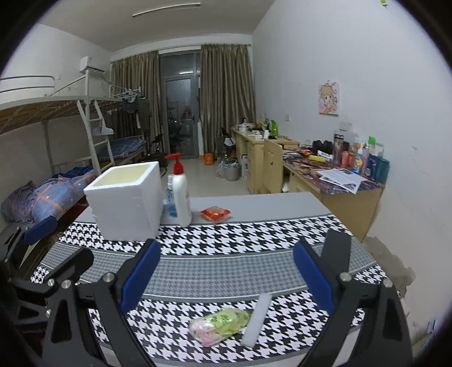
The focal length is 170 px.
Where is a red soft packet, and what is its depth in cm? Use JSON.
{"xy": [216, 213], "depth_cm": 48.3}
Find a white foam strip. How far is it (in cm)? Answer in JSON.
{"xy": [257, 320], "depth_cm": 21.6}
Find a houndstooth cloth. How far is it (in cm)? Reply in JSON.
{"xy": [226, 240], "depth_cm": 41.7}
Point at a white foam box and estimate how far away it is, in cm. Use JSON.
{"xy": [126, 200], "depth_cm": 34.7}
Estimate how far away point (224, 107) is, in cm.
348.1
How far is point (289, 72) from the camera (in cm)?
173.6
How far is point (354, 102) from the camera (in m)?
0.87
